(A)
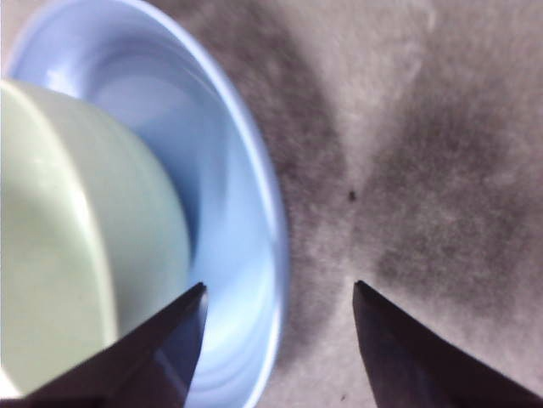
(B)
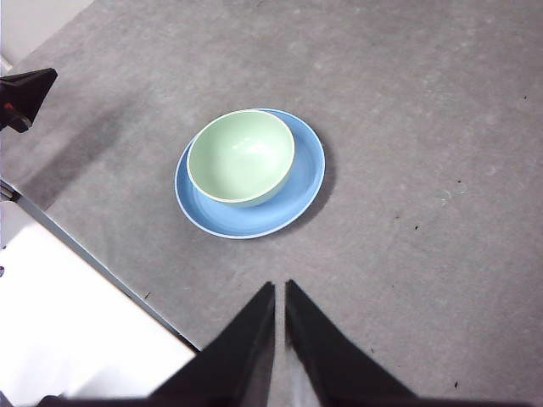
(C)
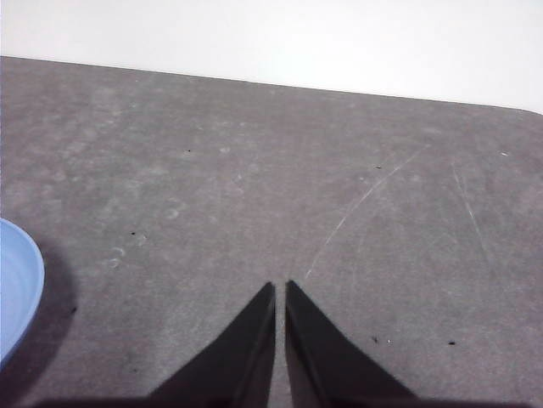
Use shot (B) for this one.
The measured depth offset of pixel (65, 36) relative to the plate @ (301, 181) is 25cm.
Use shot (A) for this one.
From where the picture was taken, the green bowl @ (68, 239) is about 20cm away.
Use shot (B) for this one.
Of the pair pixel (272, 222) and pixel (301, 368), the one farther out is pixel (272, 222).
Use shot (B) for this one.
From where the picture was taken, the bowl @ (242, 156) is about 52cm away.
